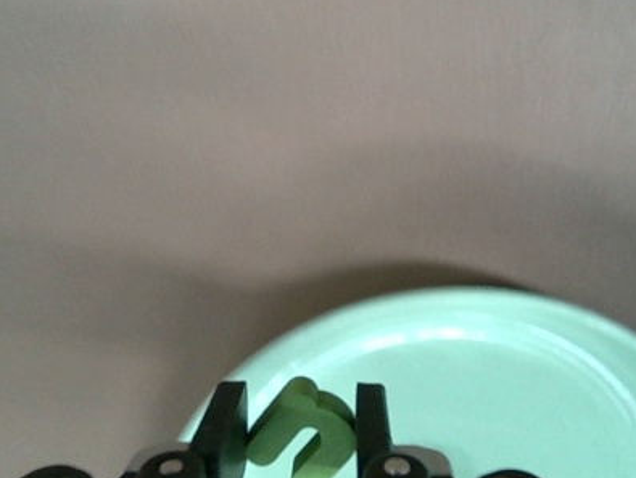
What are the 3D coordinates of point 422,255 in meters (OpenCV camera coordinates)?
(0.035, 0.005, 0.207)

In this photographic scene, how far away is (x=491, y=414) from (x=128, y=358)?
12.8 cm

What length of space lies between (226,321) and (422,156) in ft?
0.285

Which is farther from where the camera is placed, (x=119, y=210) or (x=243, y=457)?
(x=119, y=210)

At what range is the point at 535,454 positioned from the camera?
222 millimetres

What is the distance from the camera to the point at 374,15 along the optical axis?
18.5 centimetres

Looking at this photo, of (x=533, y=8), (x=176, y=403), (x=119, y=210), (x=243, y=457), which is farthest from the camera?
(x=176, y=403)

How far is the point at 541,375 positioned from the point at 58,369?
16.7 cm

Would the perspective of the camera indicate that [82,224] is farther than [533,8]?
Yes

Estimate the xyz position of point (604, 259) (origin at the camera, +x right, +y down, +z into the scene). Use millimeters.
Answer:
(96, 7, 206)

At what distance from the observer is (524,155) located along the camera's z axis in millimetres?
196

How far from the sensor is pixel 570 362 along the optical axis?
0.206 metres

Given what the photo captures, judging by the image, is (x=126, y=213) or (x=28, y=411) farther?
(x=28, y=411)

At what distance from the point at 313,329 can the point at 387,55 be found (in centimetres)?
8.6

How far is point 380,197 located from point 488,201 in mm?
35

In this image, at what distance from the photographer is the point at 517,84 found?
18.9 centimetres

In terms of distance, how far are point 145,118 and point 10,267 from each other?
7.1 cm

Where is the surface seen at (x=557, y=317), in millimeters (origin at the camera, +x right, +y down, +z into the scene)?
(73, 24, 190)

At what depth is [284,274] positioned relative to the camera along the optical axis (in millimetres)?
211

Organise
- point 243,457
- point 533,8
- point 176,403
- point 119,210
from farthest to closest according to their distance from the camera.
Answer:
point 176,403 > point 119,210 > point 533,8 > point 243,457

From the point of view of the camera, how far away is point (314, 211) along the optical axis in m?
0.204

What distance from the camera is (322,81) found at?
0.191 metres

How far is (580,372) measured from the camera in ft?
0.682
